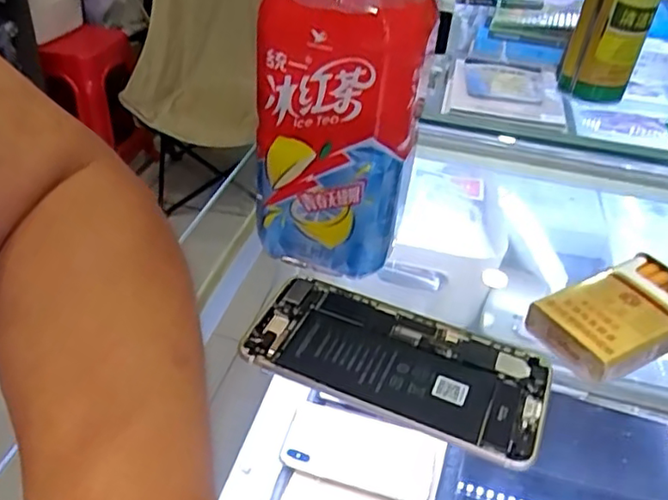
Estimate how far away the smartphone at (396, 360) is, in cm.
33.0
